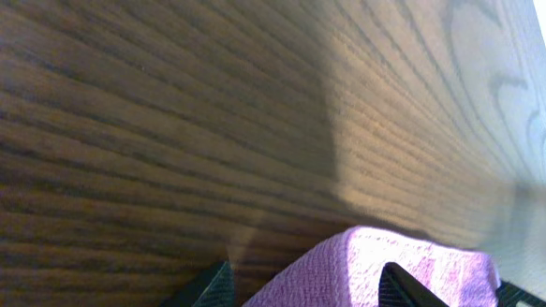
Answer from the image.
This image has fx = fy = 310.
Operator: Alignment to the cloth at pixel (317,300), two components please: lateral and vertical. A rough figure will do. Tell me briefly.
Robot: 1 cm to the right and 2 cm down, then it's aligned.
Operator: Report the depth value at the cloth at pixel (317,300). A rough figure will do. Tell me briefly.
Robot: Somewhere near 11 cm.
